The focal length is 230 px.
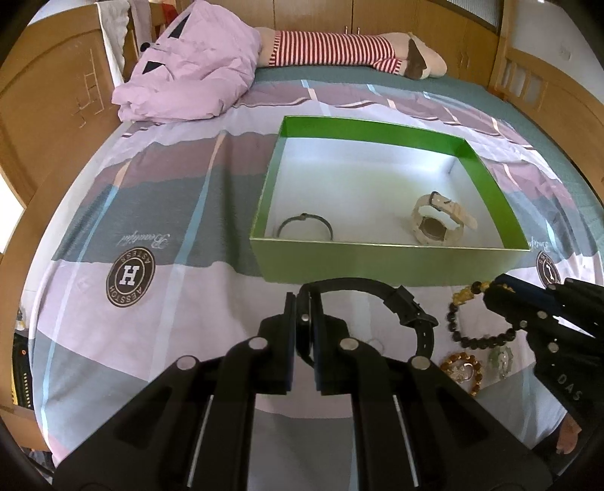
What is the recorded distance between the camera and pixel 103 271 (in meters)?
0.216

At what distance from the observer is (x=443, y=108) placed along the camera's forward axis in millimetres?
486

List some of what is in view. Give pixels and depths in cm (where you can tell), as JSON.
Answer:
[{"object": "dark bead bracelet", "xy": [476, 336]}, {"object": "black watch", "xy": [400, 306], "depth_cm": 11.1}]

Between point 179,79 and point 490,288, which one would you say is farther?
point 179,79

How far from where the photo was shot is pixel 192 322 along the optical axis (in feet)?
0.621

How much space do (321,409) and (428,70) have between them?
43.83 inches

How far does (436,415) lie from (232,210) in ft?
0.876

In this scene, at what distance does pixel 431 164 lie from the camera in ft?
0.986

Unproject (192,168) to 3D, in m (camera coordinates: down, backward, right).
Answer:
(-0.112, -0.322, -0.171)

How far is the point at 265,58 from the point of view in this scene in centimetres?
65.9

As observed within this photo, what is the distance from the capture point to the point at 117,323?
181 millimetres

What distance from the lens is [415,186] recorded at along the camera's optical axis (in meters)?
0.292

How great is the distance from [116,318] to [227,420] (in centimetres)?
23.6

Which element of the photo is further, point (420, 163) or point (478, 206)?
point (420, 163)

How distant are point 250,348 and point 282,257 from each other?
0.346 feet

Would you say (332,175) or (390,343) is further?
(332,175)

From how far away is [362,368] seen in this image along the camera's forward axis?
6.2cm

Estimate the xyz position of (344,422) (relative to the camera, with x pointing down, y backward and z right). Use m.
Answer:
(0.144, -0.140, 0.034)
